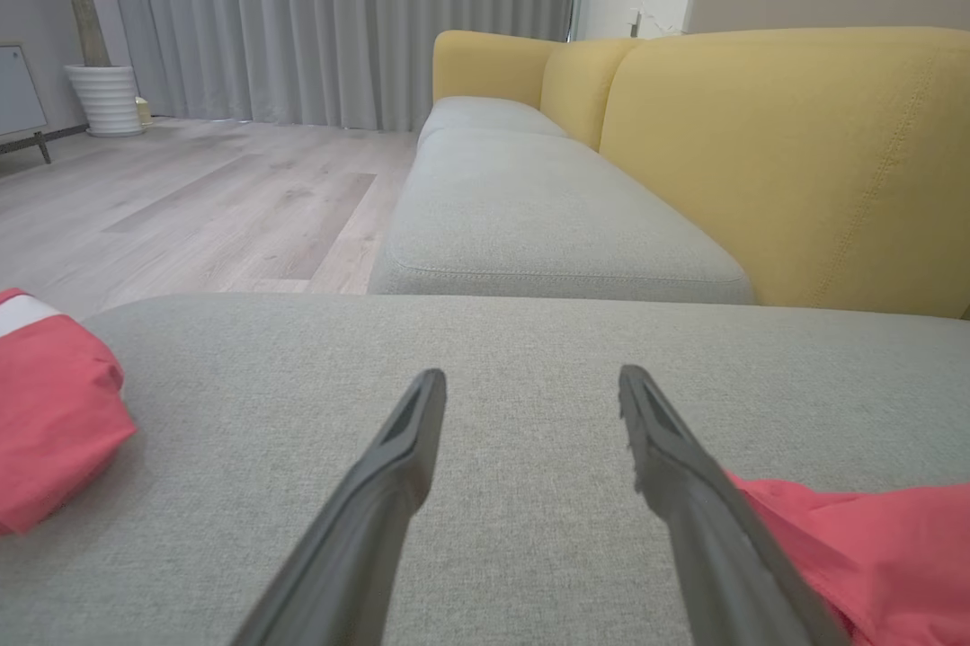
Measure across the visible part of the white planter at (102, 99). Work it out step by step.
True span ≈ 28.1 cm
Edge pixels: (82, 103), (135, 94)
Span in pixels = √((135 - 82)² + (103 - 94)²) = 54 px
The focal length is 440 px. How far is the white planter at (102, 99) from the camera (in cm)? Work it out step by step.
Distance from the camera = focal length · true span / span in pixels = 440 · 28.1 / 54 = 229.0 cm
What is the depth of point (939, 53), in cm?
48.5
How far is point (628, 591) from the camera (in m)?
0.191
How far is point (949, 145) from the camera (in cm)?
50.1
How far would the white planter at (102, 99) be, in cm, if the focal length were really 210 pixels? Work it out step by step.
Distance from the camera = focal length · true span / span in pixels = 210 · 28.1 / 54 = 109.3 cm
